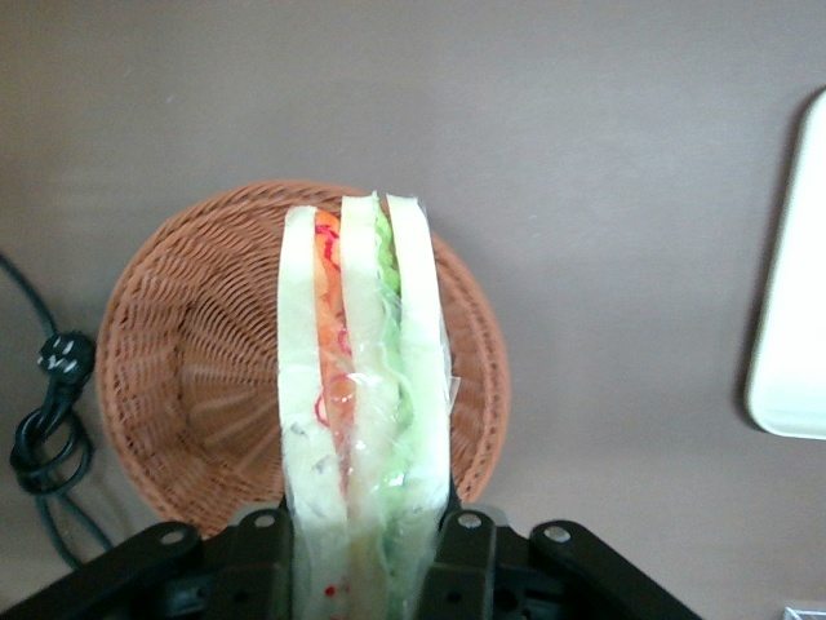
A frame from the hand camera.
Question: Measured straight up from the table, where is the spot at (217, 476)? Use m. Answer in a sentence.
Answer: Its height is 0.020 metres.

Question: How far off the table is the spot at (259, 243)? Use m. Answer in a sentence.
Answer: Its height is 0.017 metres.

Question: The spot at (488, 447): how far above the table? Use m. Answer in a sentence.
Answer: It's 0.055 metres up.

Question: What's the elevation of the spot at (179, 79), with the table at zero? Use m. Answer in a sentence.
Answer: Its height is 0.000 metres.

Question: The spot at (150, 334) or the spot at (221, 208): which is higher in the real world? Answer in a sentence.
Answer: It's the spot at (221, 208).

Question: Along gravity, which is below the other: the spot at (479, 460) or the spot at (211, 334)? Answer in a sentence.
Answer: The spot at (211, 334) is lower.

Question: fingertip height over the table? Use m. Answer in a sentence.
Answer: The drop is 0.237 metres.

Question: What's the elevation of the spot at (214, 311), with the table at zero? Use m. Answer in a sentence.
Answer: It's 0.016 metres up.

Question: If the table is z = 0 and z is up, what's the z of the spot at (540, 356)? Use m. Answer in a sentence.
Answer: It's 0.000 metres up.

